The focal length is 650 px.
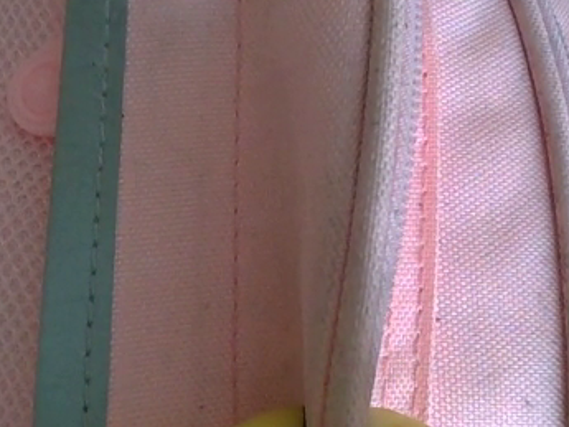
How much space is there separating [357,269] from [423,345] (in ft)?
0.10

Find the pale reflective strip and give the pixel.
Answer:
[89,172]

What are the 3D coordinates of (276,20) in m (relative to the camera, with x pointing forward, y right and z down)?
(0.102, -0.001, -0.030)

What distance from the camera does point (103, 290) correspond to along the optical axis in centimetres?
9.6

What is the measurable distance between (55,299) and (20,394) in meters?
0.01

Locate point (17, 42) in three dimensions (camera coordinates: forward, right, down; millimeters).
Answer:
(100, -40, -26)

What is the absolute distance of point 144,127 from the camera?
4.02 inches

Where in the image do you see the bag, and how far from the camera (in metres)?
(366, 221), 0.085 metres

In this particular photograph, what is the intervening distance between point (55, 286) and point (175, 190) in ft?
0.07

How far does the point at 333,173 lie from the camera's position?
3.53 inches

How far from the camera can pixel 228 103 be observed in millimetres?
106

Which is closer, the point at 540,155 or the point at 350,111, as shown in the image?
the point at 350,111

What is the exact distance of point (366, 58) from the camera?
9.0 centimetres

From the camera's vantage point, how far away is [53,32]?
0.331ft

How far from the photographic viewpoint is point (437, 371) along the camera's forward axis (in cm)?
10.6

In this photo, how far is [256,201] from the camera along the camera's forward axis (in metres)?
0.10

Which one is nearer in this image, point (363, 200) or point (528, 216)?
point (363, 200)

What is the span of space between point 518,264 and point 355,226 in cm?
4.2
